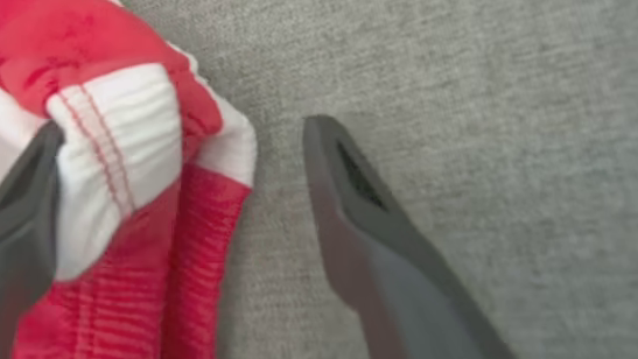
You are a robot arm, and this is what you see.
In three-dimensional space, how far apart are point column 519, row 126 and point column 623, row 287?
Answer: 2.7 centimetres
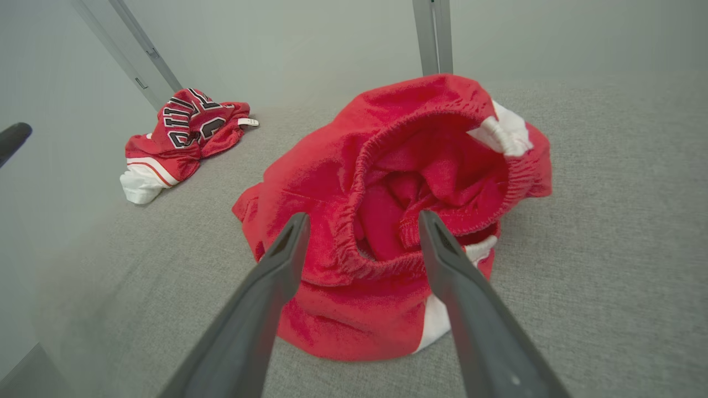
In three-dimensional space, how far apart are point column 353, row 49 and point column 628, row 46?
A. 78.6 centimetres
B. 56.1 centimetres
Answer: B.
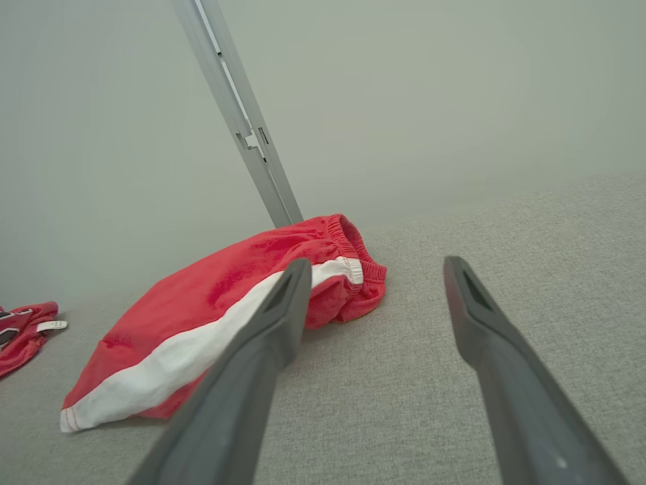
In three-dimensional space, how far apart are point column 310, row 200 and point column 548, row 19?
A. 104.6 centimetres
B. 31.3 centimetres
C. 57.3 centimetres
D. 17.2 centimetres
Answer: C.
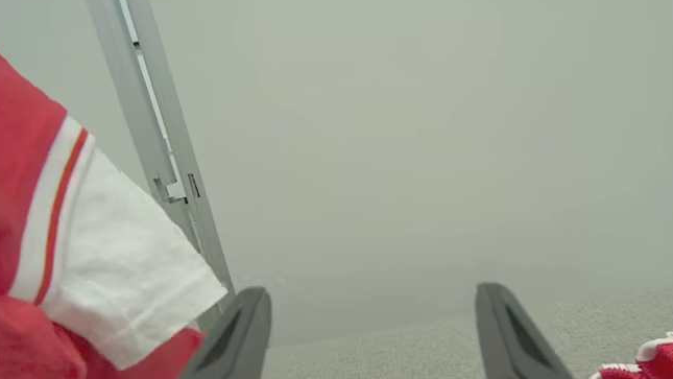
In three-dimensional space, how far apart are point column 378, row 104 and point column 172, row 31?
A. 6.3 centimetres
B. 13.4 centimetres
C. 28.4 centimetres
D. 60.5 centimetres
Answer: C.
